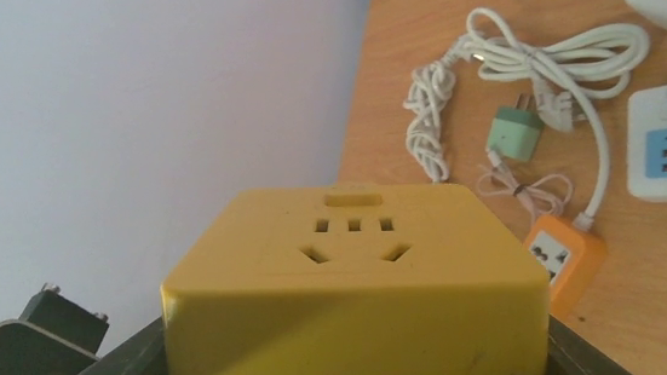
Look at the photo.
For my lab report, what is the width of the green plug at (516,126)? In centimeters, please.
4.3 cm
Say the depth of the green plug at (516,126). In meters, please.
0.435 m
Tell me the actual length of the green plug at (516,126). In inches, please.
2.5 in
